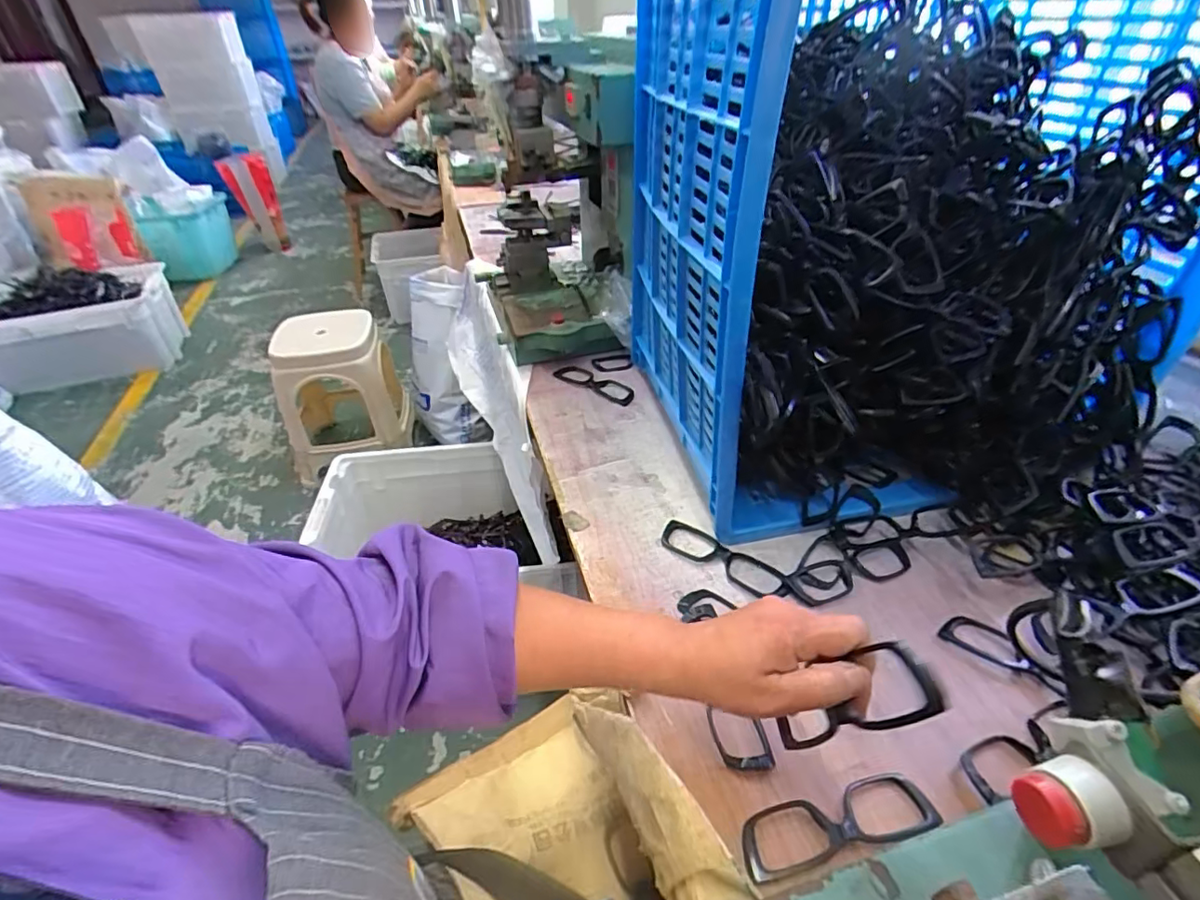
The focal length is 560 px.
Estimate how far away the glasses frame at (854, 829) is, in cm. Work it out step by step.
Edges: (742, 856), (926, 796)
Physical size ≈ 13.4 cm
Size in pixels = √((926 − 742)² + (856 − 796)²) = 194 px
Distance = focal length × physical size ÷ size in pixels = 560 × 13.4 ÷ 194 = 38.7 cm
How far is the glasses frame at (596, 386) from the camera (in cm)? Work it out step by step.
Edges: (559, 368), (634, 400)
Physical size ≈ 12.4 cm
Size in pixels = √((634 − 559)² + (400 − 368)²) = 82 px
Distance = focal length × physical size ÷ size in pixels = 560 × 12.4 ÷ 82 = 84.7 cm
